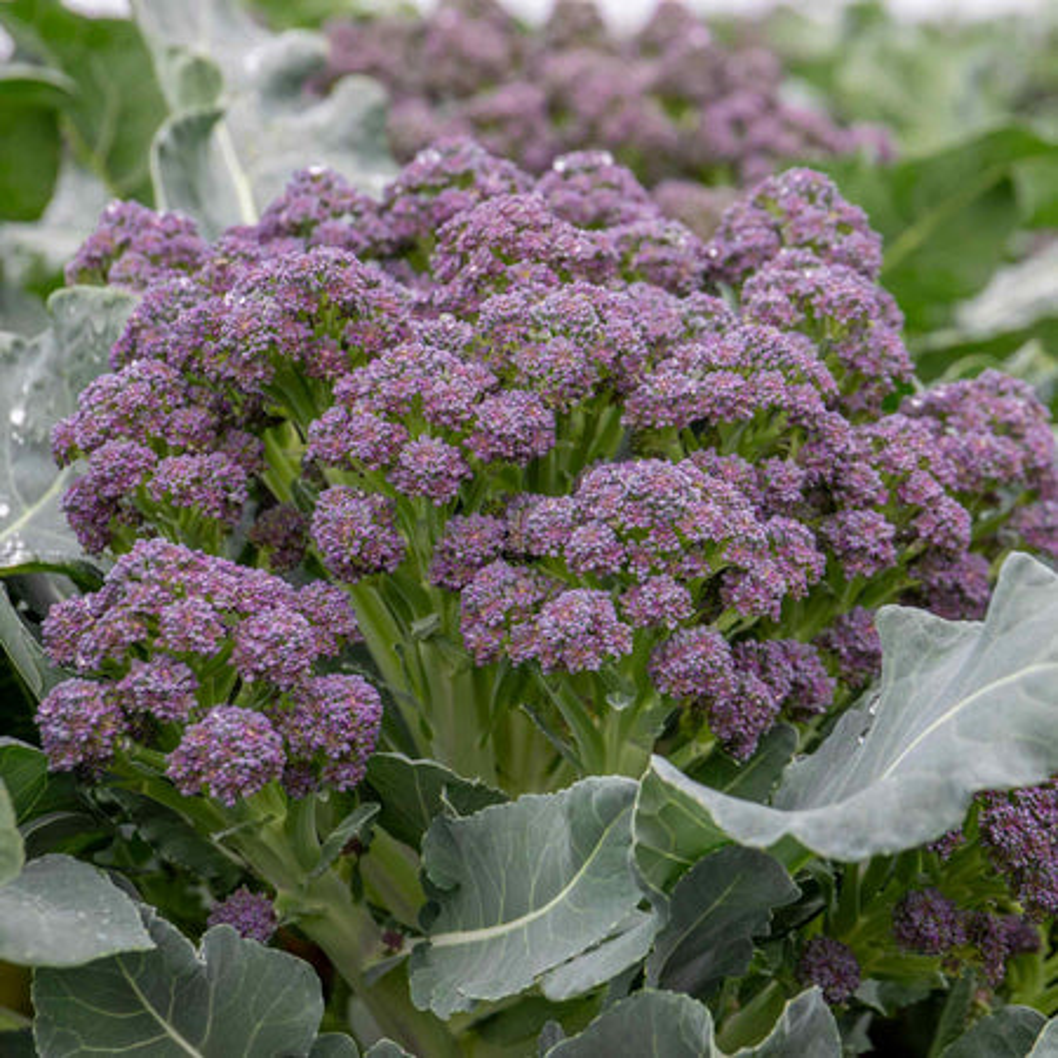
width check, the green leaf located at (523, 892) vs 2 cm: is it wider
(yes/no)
Yes
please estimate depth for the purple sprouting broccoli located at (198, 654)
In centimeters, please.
44.1
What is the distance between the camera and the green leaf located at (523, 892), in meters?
0.453
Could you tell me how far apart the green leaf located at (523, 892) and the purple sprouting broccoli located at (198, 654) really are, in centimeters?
8.8
